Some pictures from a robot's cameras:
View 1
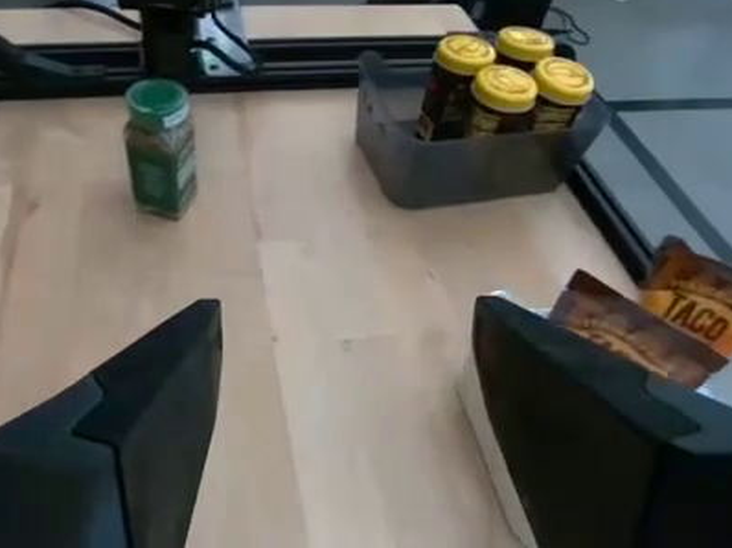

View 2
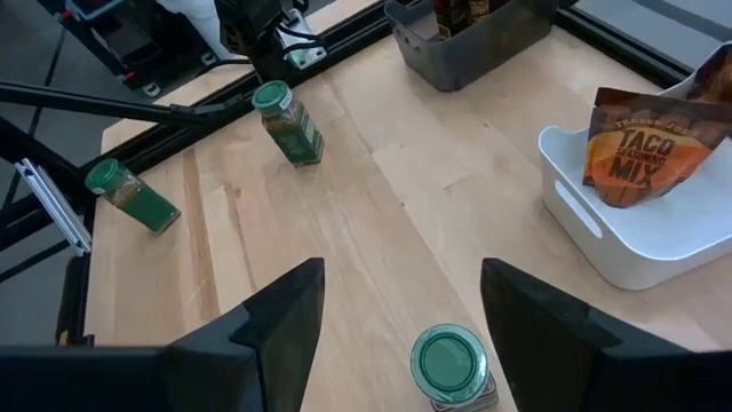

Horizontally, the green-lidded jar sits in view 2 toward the left.
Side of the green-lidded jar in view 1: left.
